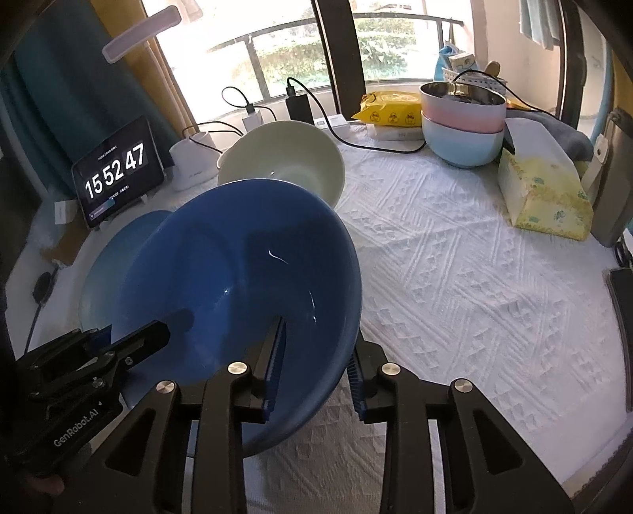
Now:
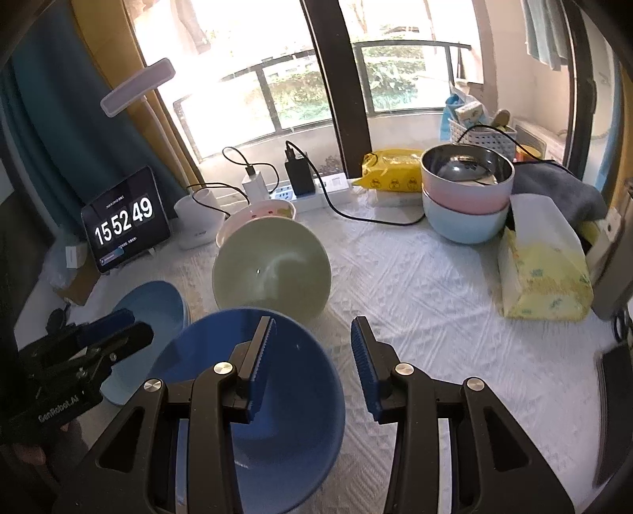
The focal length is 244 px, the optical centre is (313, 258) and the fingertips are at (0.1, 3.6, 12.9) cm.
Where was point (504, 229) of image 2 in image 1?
[502, 152]
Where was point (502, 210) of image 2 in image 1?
[499, 133]
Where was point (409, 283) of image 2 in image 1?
[416, 195]
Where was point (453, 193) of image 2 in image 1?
[453, 110]
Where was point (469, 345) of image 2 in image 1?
[485, 248]
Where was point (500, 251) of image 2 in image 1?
[499, 174]
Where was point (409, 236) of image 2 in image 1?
[410, 161]
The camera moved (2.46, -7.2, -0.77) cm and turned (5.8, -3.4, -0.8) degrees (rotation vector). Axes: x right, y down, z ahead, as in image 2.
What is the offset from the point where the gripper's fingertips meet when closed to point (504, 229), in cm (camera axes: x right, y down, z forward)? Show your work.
Match in image 1: (502, 152)
Lens distortion: too large to triangulate
Depth ~ 23.1 cm
Right of the camera ~ 23.6 cm
Down from the camera ~ -3.6 cm
From the fingertips = (right, down, depth) - fingertips = (23.6, -3.6, 23.1) - (0.1, 3.6, 12.9) = (23.5, -7.2, 10.2) cm
Between the fingers? no
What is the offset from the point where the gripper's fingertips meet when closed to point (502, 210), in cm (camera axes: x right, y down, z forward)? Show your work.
Match in image 1: (499, 133)
Lens distortion: too large to triangulate
Depth ~ 20.5 cm
Right of the camera ~ 20.8 cm
Down from the camera ~ -5.2 cm
From the fingertips = (right, down, depth) - fingertips = (20.8, -5.2, 20.5) - (0.1, 3.6, 12.9) = (20.7, -8.8, 7.6) cm
Between the fingers? no
